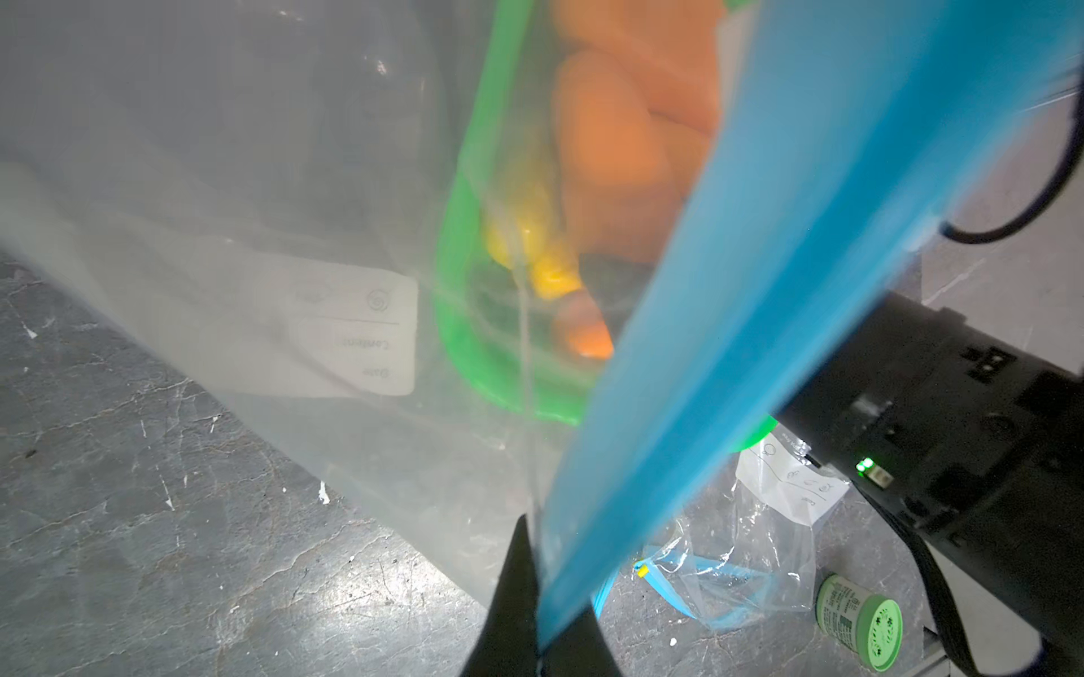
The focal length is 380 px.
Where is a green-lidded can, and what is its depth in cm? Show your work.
Pixel: (860, 616)
Endpoints: (847, 646), (872, 592)
Apparent size = sqrt((872 - 847)^2 + (646 - 592)^2) = 60 px
Real size: about 6.0 cm
Distance from the camera = focal length * real size / apparent size = 380 * 6.0 / 60 = 38.0 cm
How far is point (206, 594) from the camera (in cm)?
21.5
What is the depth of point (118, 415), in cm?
20.1
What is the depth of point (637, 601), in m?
0.337
